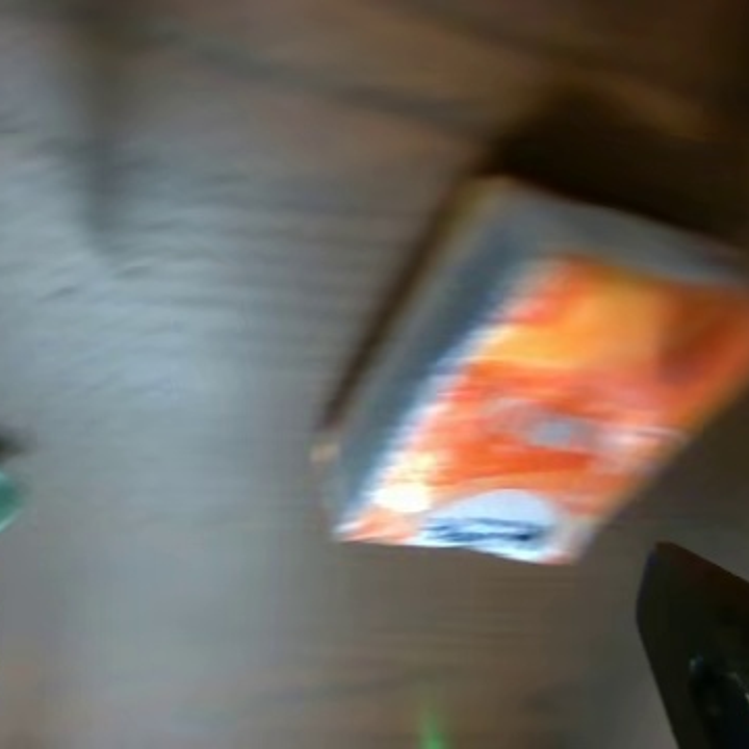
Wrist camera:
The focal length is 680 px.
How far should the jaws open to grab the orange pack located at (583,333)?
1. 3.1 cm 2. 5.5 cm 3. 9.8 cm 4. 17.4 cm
2. 5.5 cm
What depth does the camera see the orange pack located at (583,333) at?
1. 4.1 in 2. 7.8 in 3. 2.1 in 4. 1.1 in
1. 4.1 in
